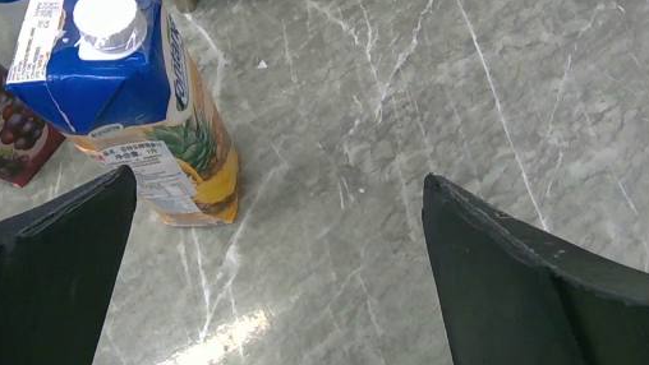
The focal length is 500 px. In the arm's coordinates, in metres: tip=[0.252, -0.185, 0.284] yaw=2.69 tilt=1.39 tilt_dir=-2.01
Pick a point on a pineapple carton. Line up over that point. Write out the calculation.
Pineapple carton: at (104, 69)
Where the gripper would land: (305, 317)
Error right in the picture ≈ -0.085 m
Error up in the picture ≈ 0.073 m
Picture right, in the arm's axes = (cos(yaw), sin(yaw)) = (cos(2.69), sin(2.69)) = (-0.900, 0.436)
Picture up, in the arm's axes = (-sin(yaw), cos(yaw)) = (-0.436, -0.900)
Move = error right × picture right + error up × picture up = -0.085 × (-0.900, 0.436) + 0.073 × (-0.436, -0.900) = (0.045, -0.103) m
Goal = tip + move = (0.252, -0.185) + (0.045, -0.103) = (0.297, -0.288) m
Distance to move = √(0.045² + (-0.103)²) = 0.112 m
Already lined up (within 0.02 m)? 0.112 ≥ 0.02, so no
